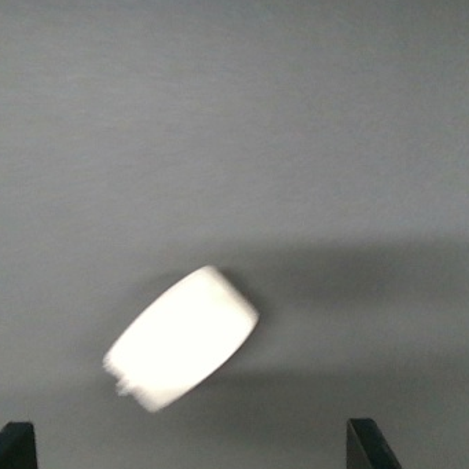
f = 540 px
What lateral offset do the fingertips have to make up to be aligned with the point near 180,339? I need it in inches. Count right as positive.
Answer: -0.4
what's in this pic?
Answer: A blurry white, barrel-shaped object with flat ends lies on a plain grey surface, with dark gripper tips at the bottom edge.
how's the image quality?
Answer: It's dim and blurry, with the brightest area blown out so its detail is lost.
Could you estimate how far the point near 180,339 is from the camera? I need it in inches.
Answer: 9.1
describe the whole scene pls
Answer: The wrist camera sees a mostly empty grey surface with soft dark shadows across the lower half. One white rounded object with blunt ends lies tilted left of centre, with a small notch or tab at its lower-left end. Two dark gripper fingertips poke in at the bottom left and bottom right.
